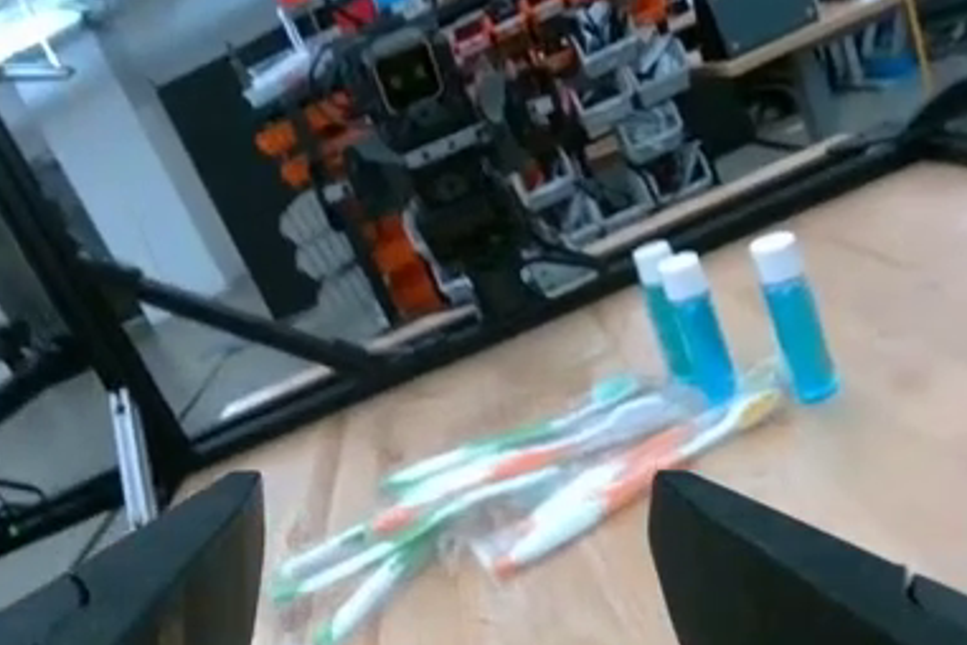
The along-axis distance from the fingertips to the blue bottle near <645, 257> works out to 0.384 m.
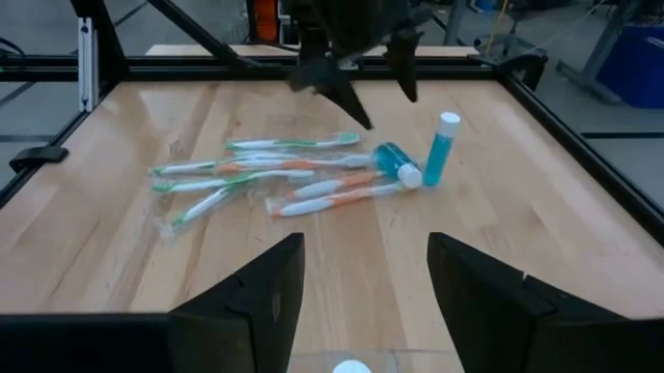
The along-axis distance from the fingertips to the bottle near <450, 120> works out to 0.269 m.
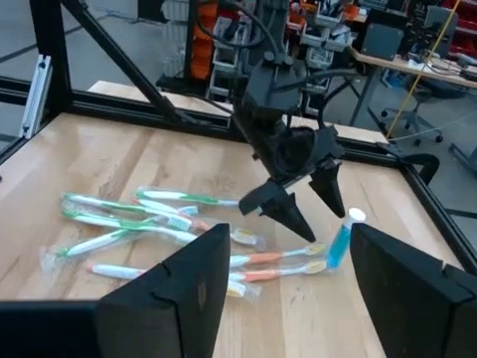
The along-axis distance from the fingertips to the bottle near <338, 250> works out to 0.265 m.
